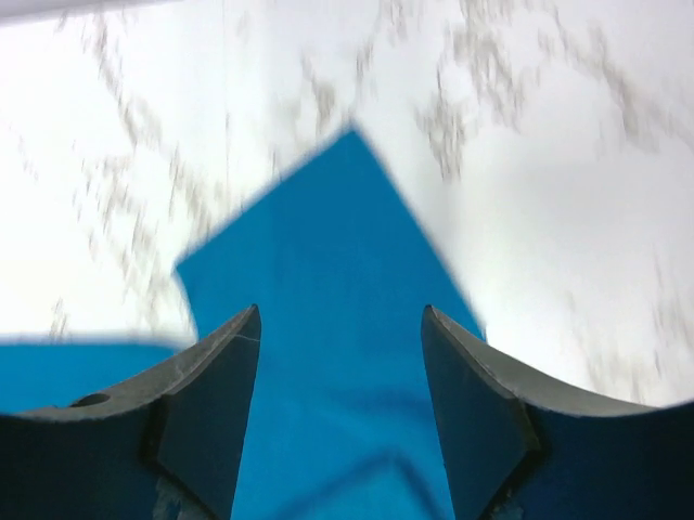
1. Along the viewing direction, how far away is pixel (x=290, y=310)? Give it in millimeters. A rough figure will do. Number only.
290
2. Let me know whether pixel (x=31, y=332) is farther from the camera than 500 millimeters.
no
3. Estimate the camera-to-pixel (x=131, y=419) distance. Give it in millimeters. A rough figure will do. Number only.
62
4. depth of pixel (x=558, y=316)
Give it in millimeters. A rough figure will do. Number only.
256
